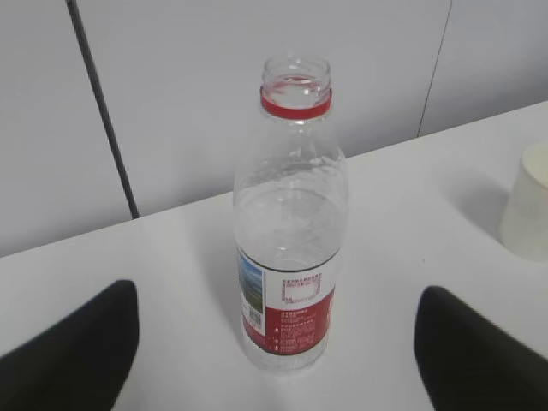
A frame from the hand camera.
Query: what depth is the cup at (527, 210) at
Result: Roughly 35.7 centimeters
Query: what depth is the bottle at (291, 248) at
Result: Roughly 21.5 centimeters
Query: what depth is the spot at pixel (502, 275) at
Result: Roughly 36.8 centimeters
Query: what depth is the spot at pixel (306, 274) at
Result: Roughly 22.4 centimeters
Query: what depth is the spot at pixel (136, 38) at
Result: Roughly 34.4 centimeters
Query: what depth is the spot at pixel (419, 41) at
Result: Roughly 48.6 centimeters
